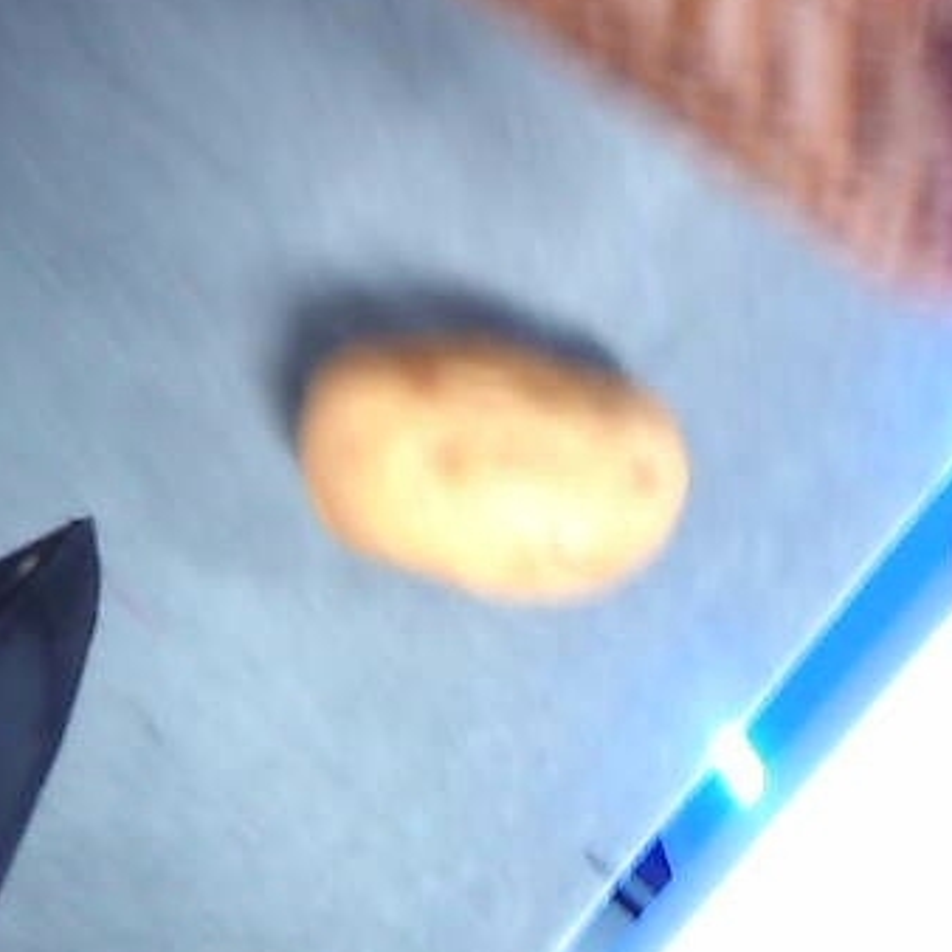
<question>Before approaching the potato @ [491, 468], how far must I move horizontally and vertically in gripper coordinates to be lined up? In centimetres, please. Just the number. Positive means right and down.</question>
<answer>(-0.9, 6.6)</answer>
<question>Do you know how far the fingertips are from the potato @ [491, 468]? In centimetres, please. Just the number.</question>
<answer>15.6</answer>
